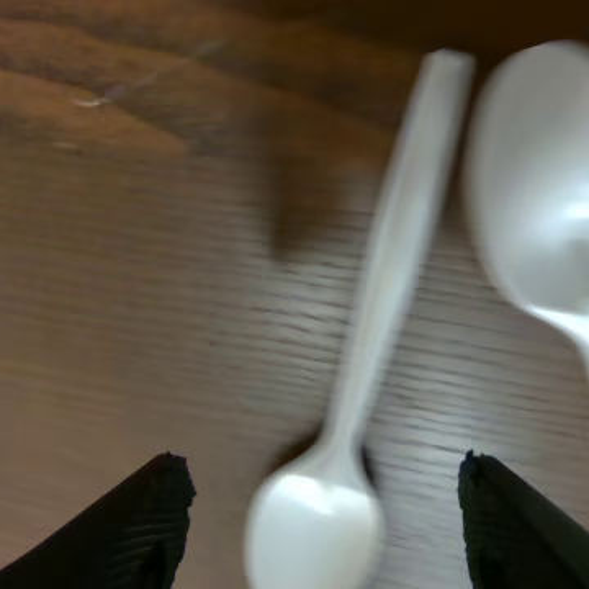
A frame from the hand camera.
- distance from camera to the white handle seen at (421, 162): 11.7 centimetres
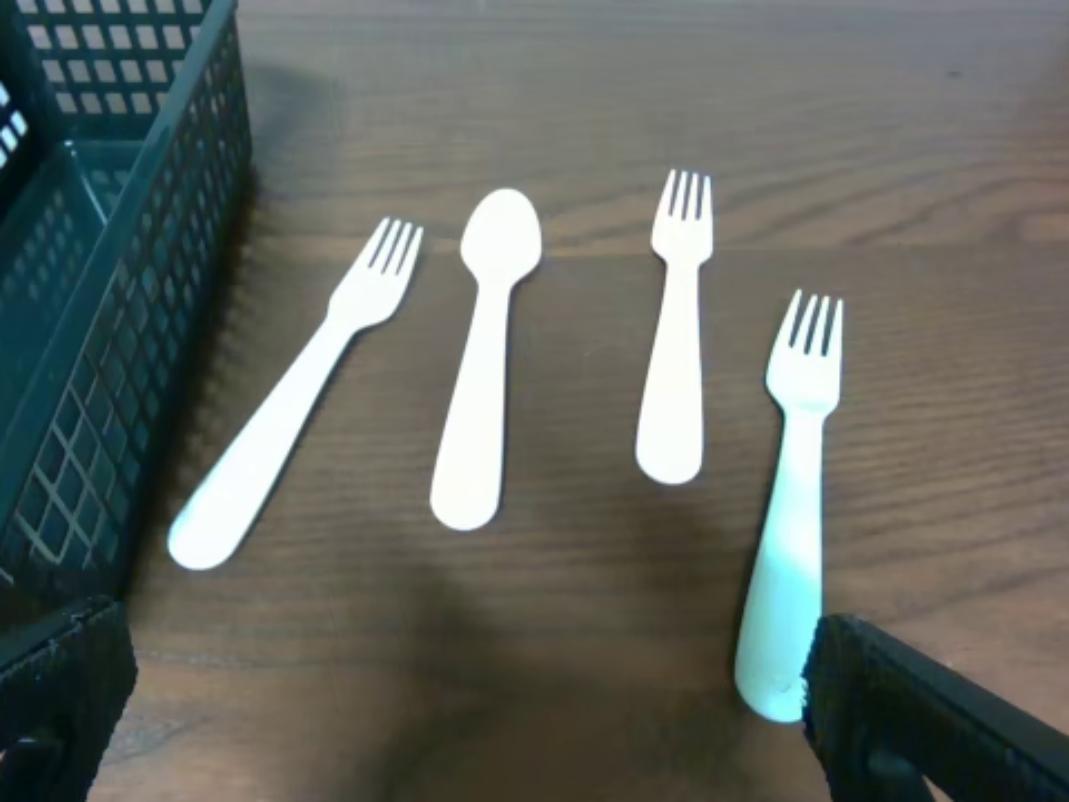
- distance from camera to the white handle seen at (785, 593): 21.8 centimetres
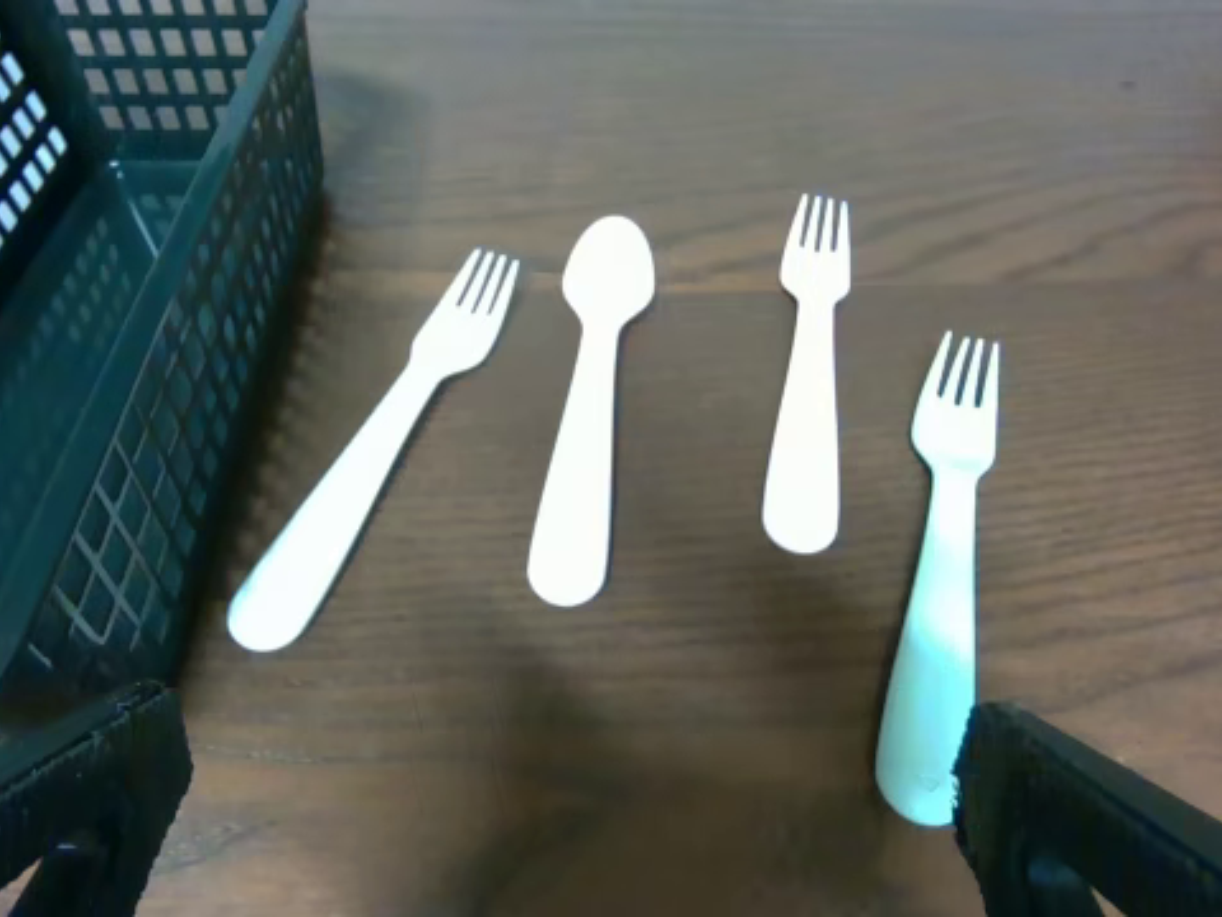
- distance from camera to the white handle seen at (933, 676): 21.8 centimetres
